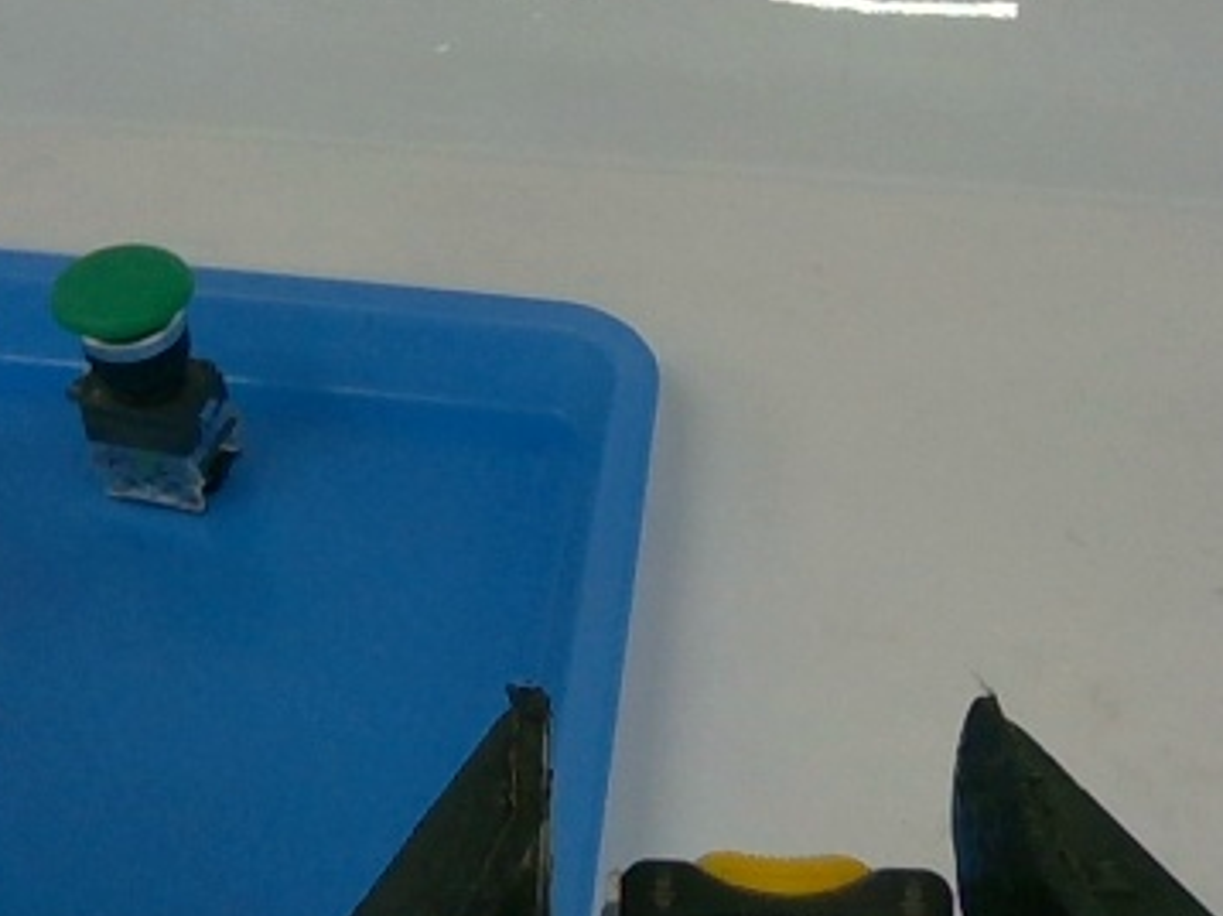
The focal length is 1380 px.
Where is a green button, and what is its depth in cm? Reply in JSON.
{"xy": [121, 292], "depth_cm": 37.6}
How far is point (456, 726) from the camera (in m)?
0.367
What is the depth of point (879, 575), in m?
0.418
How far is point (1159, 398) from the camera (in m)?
0.487
